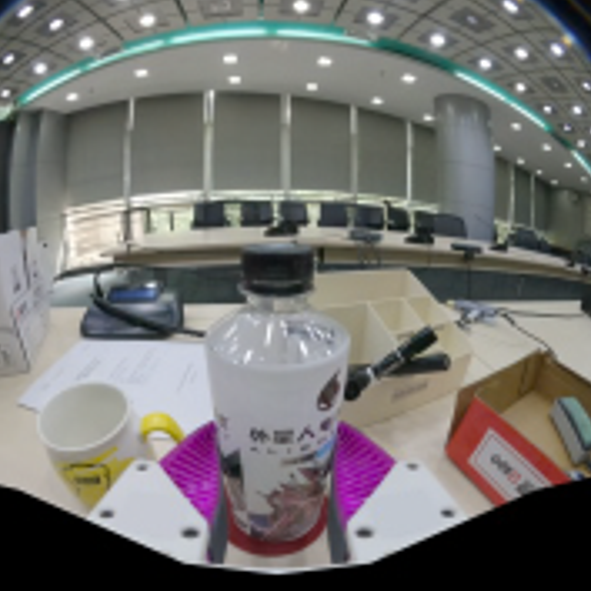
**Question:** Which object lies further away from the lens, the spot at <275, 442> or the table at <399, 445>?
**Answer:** the table at <399, 445>

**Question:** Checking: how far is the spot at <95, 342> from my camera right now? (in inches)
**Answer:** roughly 16.3 inches

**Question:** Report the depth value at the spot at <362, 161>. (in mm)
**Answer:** roughly 5097 millimetres

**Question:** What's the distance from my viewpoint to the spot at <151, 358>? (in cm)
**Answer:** roughly 38.1 centimetres

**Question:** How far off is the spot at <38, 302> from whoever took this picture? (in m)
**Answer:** roughly 0.369 metres

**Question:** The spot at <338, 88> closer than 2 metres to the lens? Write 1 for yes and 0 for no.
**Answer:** 0

